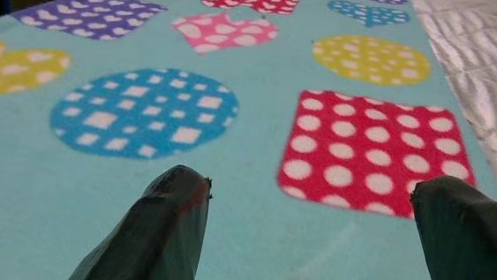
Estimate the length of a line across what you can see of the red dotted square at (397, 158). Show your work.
Physical size: about 13.8 cm
Endpoints: (288, 142), (471, 170)
Size in the image = sqrt((471 - 288)^2 + (170 - 142)^2) = 185 px
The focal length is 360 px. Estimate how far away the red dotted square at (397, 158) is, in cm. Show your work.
Depth = focal length * physical size / size in the image = 360 * 13.8 / 185 = 26.9 cm
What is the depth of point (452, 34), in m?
0.53
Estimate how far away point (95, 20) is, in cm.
40.7
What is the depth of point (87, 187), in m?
0.21
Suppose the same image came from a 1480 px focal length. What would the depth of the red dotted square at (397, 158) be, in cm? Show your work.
Depth = focal length * physical size / size in the image = 1480 * 13.8 / 185 = 110.4 cm
